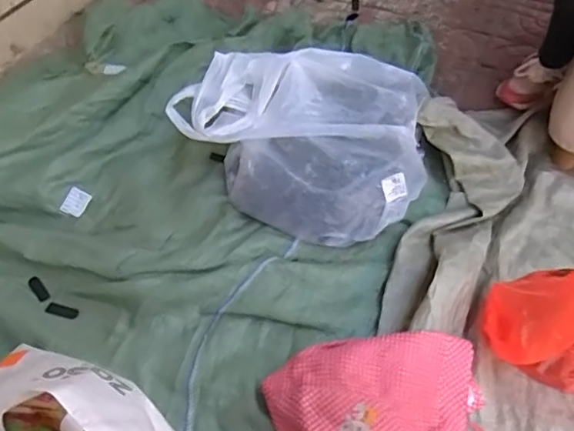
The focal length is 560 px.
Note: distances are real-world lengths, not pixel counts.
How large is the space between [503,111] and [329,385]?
707mm

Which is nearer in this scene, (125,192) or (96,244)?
(96,244)

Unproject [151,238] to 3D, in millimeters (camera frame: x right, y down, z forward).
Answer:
(-234, 39, 973)

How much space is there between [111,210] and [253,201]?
0.271 metres

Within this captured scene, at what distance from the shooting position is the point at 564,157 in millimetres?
1046

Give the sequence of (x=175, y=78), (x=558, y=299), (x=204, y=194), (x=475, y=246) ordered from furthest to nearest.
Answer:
(x=175, y=78) > (x=204, y=194) > (x=475, y=246) > (x=558, y=299)

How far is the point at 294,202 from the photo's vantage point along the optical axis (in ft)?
3.127

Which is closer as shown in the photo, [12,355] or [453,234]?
[12,355]

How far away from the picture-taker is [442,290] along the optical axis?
0.814 meters

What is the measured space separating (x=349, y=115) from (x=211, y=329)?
17.02 inches

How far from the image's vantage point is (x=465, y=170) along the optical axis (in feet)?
3.300

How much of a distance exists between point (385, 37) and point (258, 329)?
78.8 cm

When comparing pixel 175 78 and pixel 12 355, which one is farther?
pixel 175 78

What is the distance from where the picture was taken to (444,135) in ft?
3.349

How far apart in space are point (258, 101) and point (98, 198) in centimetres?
35.9

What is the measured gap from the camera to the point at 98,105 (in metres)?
1.160

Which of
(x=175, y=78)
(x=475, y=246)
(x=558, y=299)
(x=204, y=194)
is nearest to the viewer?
(x=558, y=299)

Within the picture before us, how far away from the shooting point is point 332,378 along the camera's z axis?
29.19 inches

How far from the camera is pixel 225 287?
903 millimetres

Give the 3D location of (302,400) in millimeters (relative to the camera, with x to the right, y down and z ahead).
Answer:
(19, 239, 727)

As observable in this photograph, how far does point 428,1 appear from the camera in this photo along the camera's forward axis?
1417 millimetres

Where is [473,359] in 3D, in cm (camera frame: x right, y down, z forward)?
(26.5, 20.5, 79.8)

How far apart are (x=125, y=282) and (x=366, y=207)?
41.8 centimetres
